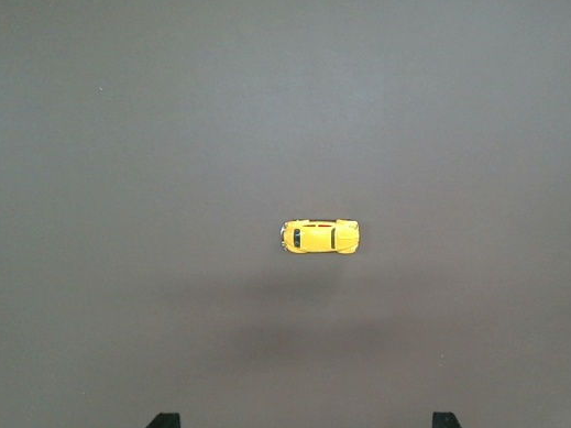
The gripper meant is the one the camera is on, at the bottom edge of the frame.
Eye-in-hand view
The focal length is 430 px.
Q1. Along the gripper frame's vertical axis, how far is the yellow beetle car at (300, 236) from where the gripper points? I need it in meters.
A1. Up by 0.055 meters.

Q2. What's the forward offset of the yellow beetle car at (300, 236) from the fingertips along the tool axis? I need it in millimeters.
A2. 427 millimeters.

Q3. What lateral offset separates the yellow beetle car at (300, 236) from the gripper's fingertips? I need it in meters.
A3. Left by 0.036 meters.

